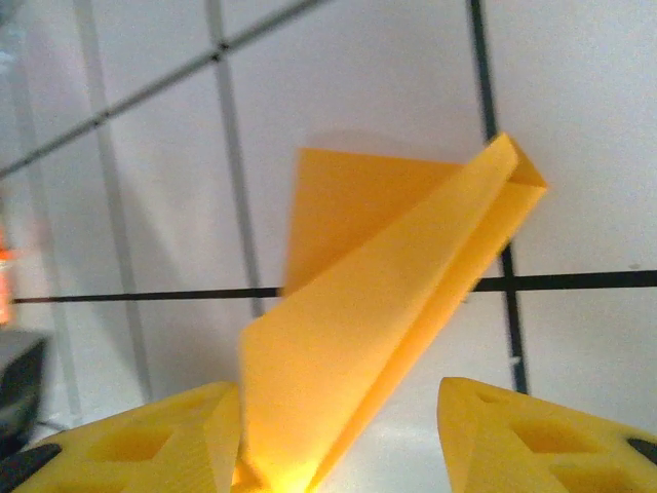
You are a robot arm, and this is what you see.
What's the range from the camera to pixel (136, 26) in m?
About 0.196 m.
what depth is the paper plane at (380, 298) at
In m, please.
About 0.127 m.
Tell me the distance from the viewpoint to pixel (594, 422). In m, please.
About 0.067 m.
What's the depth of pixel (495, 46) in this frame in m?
About 0.108 m.
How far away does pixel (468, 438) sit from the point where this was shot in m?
About 0.073 m.
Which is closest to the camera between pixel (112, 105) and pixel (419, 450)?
Pixel (419, 450).
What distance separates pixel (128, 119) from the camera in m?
About 0.209 m.
